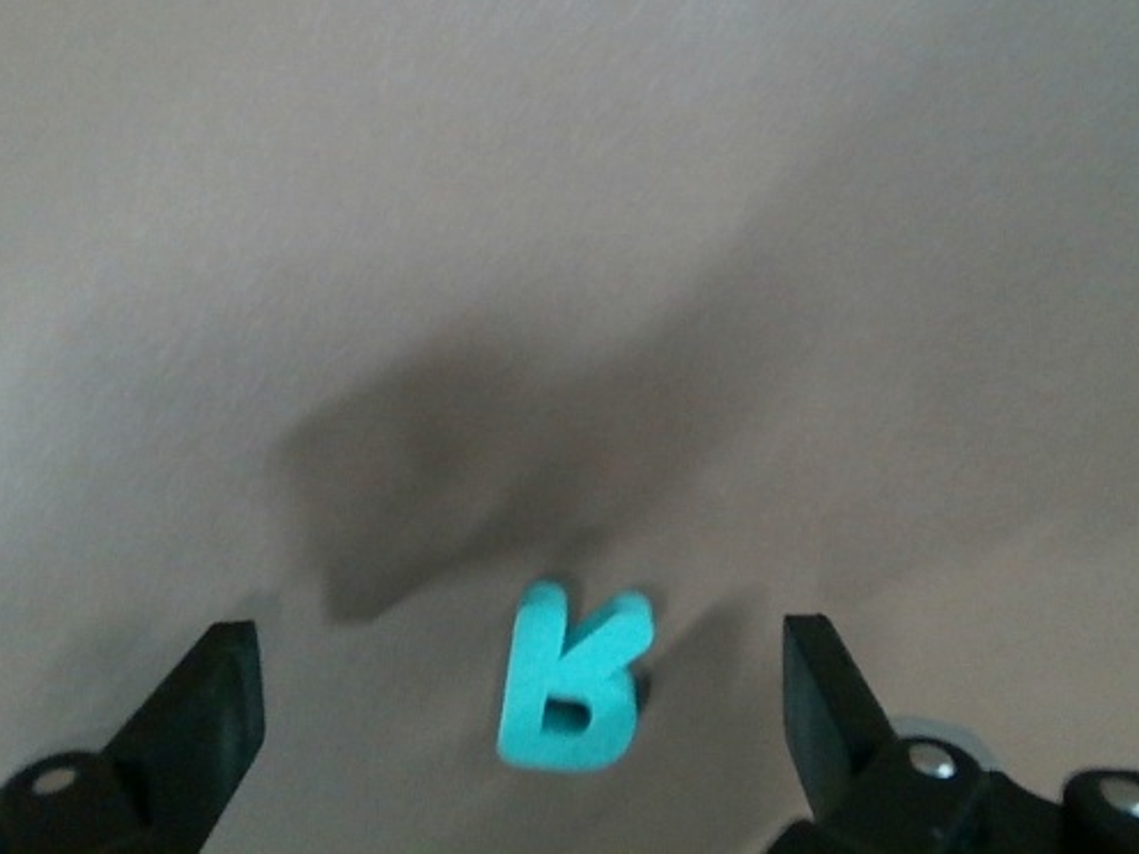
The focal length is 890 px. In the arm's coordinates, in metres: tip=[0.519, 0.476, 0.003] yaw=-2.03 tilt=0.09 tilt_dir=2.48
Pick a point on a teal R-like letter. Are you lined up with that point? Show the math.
Teal R-like letter: pixel (572, 678)
Going straight down, the gripper lands at: (523, 629)
Gap right in the image: about 0.010 m
Gap up in the image: about -0.009 m
Image right, in the arm's axes = (cos(yaw), sin(yaw)) = (cos(-2.03), sin(-2.03)) = (-0.443, -0.896)
Image up, in the arm's axes = (-sin(yaw), cos(yaw)) = (0.896, -0.443)
Move = gap right * image right + gap up * image up = 0.010 * (-0.443, -0.896) + (-0.009) * (0.896, -0.443) = (-0.012, -0.005) m
New position = tip + move = (0.519, 0.476) + (-0.012, -0.005) = (0.507, 0.471) m
Distance to move = sqrt((-0.012)^2 + (-0.005)^2) = 0.013 m
Lined up (within 0.02 m)? 0.013 < 0.02, so yes
